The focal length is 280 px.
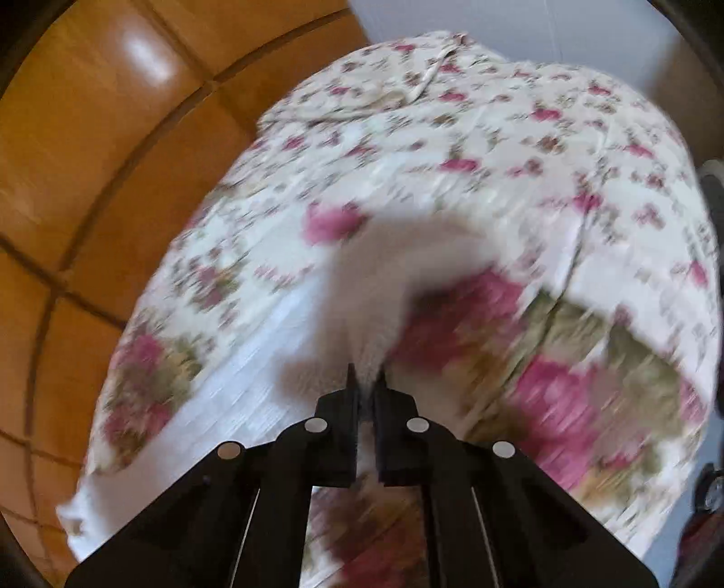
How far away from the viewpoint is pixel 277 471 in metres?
0.06

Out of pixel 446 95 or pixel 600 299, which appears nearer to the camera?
pixel 600 299

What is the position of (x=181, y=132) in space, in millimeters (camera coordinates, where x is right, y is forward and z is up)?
(-265, 291, 253)

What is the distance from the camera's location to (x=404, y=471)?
0.226 feet

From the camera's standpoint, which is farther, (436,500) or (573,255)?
(573,255)

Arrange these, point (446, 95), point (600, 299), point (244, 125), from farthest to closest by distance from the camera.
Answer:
point (244, 125) > point (446, 95) > point (600, 299)

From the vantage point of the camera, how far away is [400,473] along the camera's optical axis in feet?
0.23

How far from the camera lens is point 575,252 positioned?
129 mm

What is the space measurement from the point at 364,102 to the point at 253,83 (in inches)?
8.78

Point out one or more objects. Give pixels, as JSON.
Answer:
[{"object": "bedspread", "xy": [498, 149]}, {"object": "sweater", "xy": [385, 281]}]

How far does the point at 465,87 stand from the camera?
23.9 centimetres

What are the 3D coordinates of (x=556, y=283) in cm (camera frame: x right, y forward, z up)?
(11.0, 12.8, 1.1)

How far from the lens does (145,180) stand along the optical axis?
0.28m

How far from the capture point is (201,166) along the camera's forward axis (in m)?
0.34

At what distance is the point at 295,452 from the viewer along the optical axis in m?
0.07

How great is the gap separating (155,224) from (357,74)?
0.36m

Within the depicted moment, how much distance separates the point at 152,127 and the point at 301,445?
442mm
